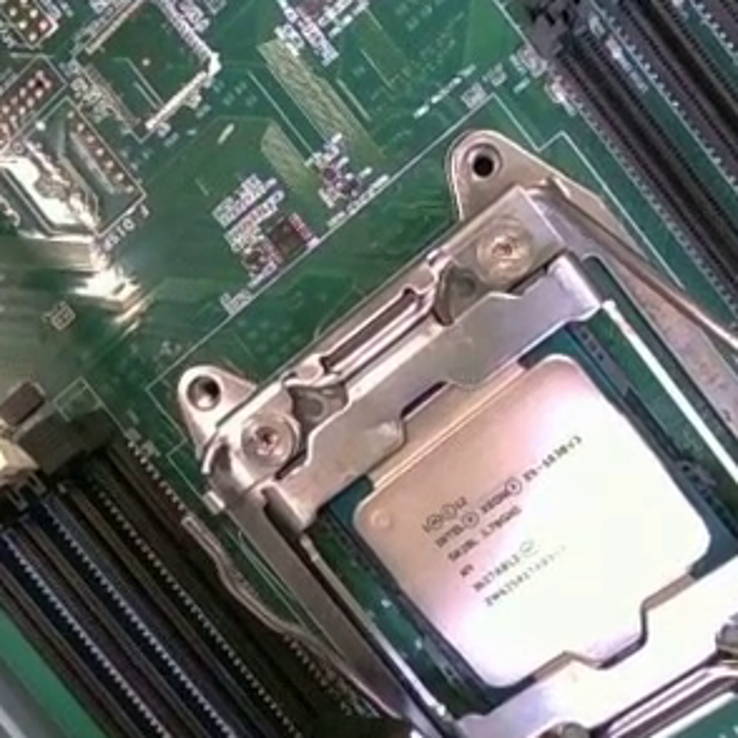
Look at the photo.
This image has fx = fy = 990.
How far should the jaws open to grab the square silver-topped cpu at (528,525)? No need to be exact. 0.04 meters or so.
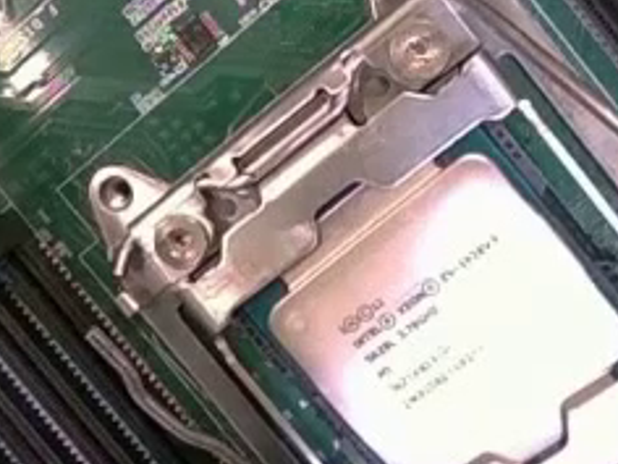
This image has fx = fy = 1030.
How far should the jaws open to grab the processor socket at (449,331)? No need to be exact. 0.04 meters or so.
